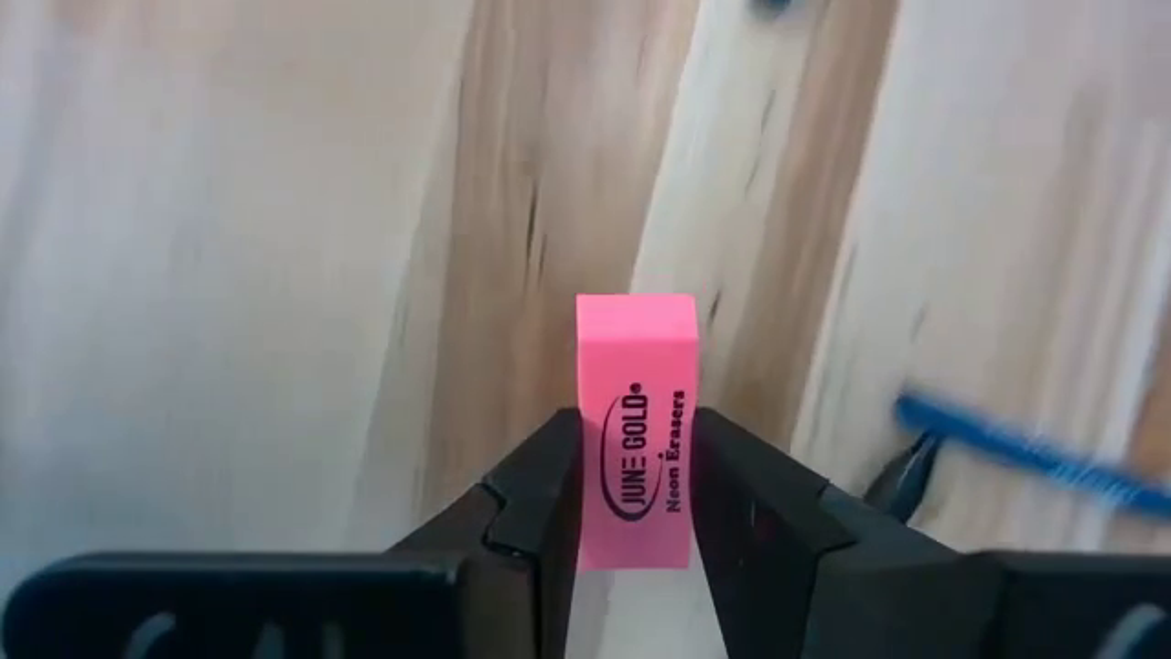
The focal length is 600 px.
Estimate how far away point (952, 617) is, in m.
0.042
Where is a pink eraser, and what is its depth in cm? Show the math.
Pixel: (635, 328)
Edges: (637, 295), (637, 568)
Size in the image = 568 − 295 = 273 px
Real size ≈ 4.9 cm
Distance from the camera = focal length × real size / size in the image = 600 × 4.9 / 273 = 10.8 cm
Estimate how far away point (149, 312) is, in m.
0.109
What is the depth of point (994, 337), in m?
0.139
